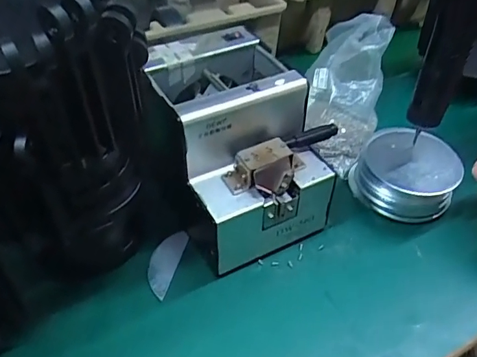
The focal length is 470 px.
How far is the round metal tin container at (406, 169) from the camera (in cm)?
49.8
